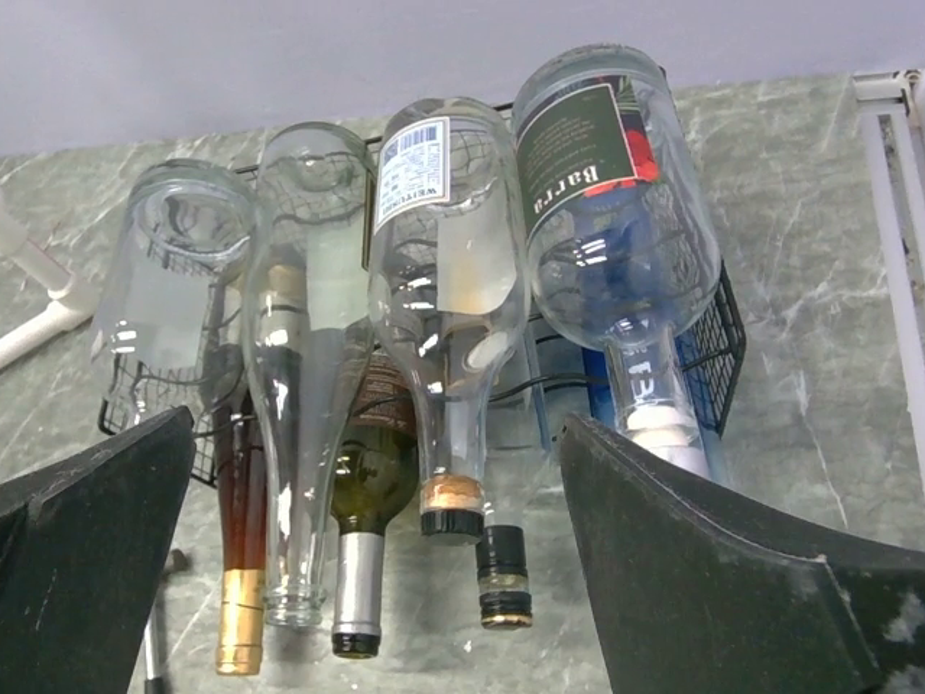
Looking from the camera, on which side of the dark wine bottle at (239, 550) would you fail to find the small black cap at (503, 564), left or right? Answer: left
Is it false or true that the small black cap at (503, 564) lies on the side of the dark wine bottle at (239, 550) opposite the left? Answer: true
